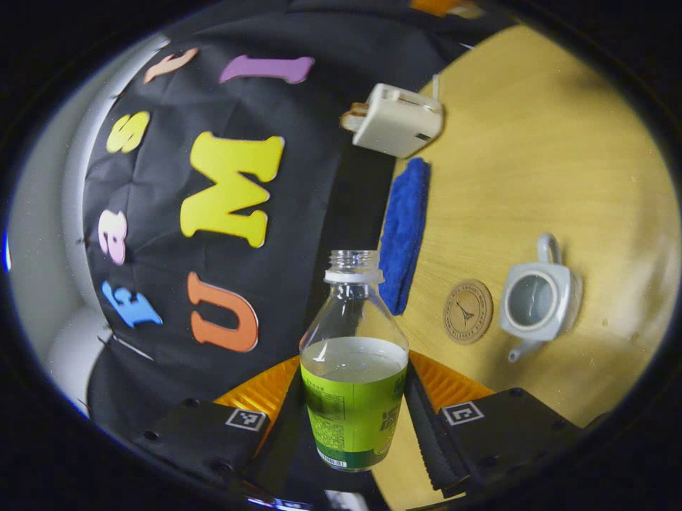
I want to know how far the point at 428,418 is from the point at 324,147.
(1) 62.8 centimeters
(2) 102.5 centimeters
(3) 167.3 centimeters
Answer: 1
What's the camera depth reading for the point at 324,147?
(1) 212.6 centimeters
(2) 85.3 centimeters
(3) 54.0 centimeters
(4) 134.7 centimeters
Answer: 3
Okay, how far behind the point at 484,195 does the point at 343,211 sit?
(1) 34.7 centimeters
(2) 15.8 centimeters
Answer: 1
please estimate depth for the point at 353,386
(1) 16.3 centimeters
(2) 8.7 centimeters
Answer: 2
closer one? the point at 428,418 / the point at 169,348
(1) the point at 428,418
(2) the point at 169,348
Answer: 1
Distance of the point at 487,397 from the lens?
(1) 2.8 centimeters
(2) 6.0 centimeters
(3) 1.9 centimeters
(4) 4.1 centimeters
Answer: 2
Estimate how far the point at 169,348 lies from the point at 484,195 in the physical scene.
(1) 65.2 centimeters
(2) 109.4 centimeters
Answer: 2
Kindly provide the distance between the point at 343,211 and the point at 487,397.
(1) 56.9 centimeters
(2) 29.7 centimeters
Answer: 1
